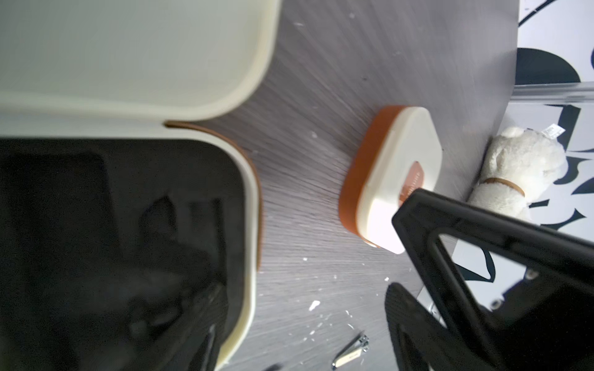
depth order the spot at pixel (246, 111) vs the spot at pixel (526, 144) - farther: The spot at pixel (526, 144).
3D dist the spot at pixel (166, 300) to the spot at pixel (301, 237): 3.1 inches.
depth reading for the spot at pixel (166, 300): 3.6 inches.
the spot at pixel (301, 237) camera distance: 5.6 inches.
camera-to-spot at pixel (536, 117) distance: 21.0 inches.
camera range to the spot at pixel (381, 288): 10.6 inches.
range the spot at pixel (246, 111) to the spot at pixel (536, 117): 30.6 inches.
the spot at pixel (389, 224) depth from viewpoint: 6.6 inches.
